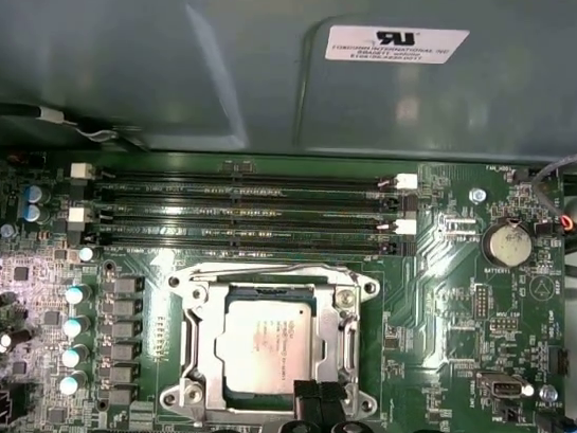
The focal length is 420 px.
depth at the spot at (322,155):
0.205 m.
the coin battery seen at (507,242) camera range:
0.198 m.
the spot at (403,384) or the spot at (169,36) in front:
The spot at (169,36).
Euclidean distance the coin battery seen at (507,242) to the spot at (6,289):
0.242 m.
